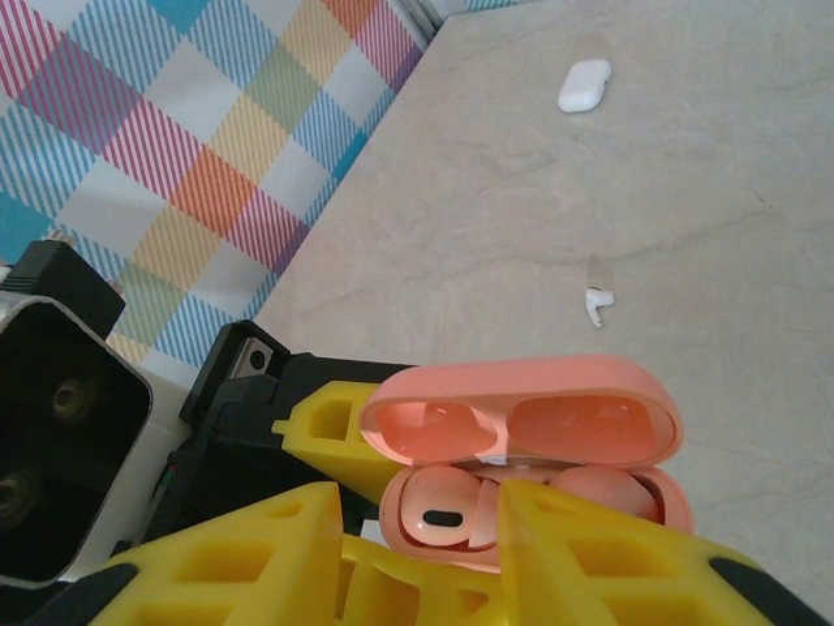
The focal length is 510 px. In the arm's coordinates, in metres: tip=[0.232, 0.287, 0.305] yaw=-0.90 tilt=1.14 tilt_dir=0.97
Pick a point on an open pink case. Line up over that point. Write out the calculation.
Open pink case: pixel (521, 450)
Spot straight below the gripper: (442, 516)
Error right in the picture ≈ 0.017 m
Error up in the picture ≈ 0.011 m
Picture right, in the arm's axes = (cos(yaw), sin(yaw)) = (cos(-0.90), sin(-0.90)) = (0.622, -0.783)
Picture up, in the arm's axes = (-sin(yaw), cos(yaw)) = (0.783, 0.622)
Move = error right · picture right + error up · picture up = 0.017 · (0.622, -0.783) + 0.011 · (0.783, 0.622) = (0.019, -0.006) m
Target = tip + move = (0.232, 0.287) + (0.019, -0.006) = (0.251, 0.281) m
Length of the move = √(0.019² + (-0.006)²) = 0.01992 m
Lined up before the move (within 0.02 m)? 0.01992 < 0.02, so yes
